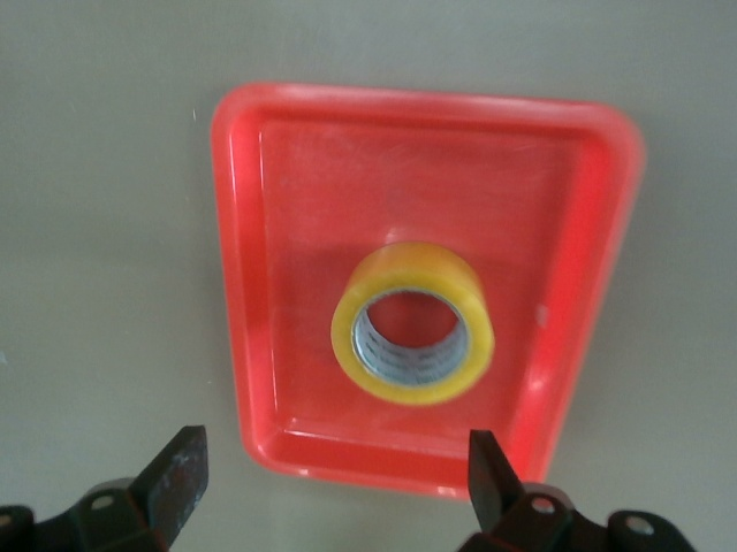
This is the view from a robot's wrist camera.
After going 0.4 m forward, am I still short of the tray at (242,288)?
Answer: no
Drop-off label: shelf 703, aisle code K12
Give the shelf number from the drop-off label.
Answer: Shelf 703
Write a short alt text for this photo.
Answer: Yellow tape roll on a red tray
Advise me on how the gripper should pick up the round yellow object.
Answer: Grip it gently by its outer sides, or pinch the ring's wall with one finger inside the hole.
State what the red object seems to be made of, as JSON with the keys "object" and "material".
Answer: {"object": "red tray", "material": "plastic"}
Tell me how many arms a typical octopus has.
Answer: A typical octopus has eight arms.
